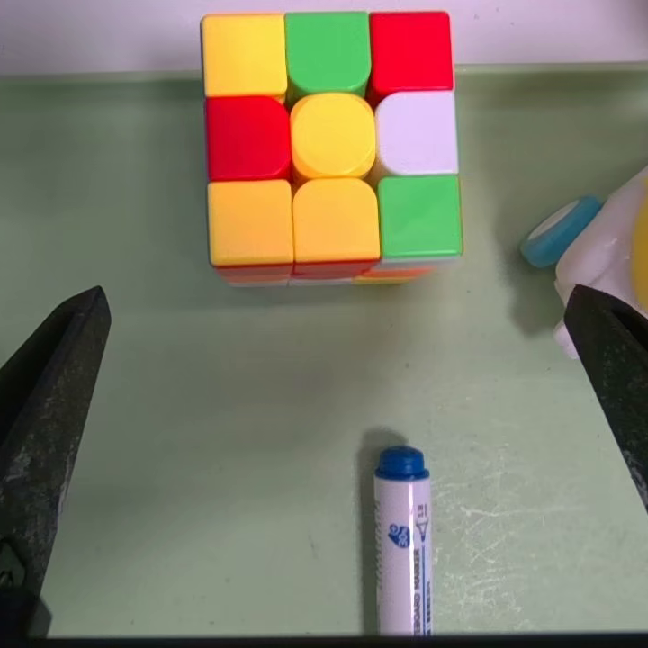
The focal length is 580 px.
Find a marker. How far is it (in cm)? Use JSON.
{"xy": [399, 475], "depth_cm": 16.4}
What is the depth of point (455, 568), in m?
0.178
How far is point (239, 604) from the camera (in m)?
0.176
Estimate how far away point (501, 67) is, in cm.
17.7
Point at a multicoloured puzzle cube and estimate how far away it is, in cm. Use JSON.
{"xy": [331, 124], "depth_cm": 12.6}
